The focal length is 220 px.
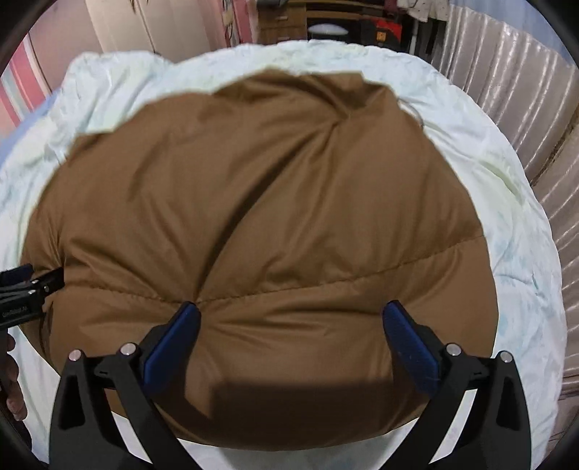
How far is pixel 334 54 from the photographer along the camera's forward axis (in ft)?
1.395

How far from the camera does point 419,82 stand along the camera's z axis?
0.335 m

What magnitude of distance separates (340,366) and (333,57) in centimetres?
61.0

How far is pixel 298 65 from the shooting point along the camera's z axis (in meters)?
0.392

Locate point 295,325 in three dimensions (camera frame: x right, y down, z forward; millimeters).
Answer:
(3, 45, 108)

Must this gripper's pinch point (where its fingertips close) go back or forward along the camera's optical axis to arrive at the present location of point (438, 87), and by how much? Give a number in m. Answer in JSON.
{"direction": "forward", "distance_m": 0.207}

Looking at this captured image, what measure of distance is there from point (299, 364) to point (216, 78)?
569 millimetres

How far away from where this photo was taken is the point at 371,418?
84 millimetres

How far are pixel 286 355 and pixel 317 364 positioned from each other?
1.6 centimetres

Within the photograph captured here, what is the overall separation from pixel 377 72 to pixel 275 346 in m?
0.520

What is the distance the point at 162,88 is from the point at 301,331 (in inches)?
26.32

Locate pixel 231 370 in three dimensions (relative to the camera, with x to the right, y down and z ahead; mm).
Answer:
(-30, 67, 96)

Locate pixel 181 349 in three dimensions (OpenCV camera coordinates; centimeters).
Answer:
(-4.8, 5.0, 8.1)

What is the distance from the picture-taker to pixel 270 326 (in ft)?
0.354

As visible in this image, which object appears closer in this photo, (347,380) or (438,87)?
(347,380)

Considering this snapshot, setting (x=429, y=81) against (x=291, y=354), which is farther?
(x=429, y=81)

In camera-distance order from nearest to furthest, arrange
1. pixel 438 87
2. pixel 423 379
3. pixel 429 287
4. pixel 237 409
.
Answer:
pixel 423 379 → pixel 237 409 → pixel 429 287 → pixel 438 87

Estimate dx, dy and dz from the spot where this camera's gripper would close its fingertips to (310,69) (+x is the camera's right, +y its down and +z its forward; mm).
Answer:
(42, -396, 245)

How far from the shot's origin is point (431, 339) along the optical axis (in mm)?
70

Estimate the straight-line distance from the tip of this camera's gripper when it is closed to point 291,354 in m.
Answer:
0.036

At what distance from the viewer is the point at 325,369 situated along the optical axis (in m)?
0.097

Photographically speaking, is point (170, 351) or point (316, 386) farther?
point (316, 386)

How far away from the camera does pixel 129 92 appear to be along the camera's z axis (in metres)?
0.424

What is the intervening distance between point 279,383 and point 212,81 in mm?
557

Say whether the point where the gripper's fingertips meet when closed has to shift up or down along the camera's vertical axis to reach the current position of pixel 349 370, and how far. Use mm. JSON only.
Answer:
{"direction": "down", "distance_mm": 31}

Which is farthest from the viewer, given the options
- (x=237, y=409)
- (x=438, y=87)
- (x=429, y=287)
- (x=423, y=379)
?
(x=438, y=87)

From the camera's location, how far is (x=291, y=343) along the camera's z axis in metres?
0.103
